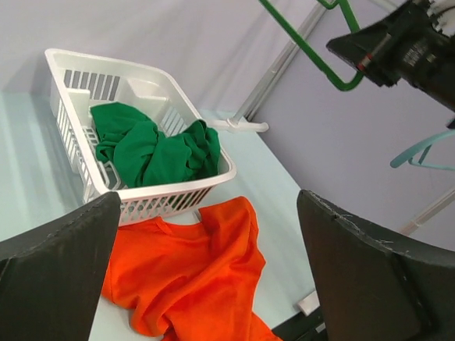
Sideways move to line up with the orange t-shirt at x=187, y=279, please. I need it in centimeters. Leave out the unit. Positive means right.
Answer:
-4.0
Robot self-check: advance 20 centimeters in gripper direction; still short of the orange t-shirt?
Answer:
no
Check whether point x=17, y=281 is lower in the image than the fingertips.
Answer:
yes
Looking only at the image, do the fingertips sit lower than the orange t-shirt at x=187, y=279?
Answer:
no
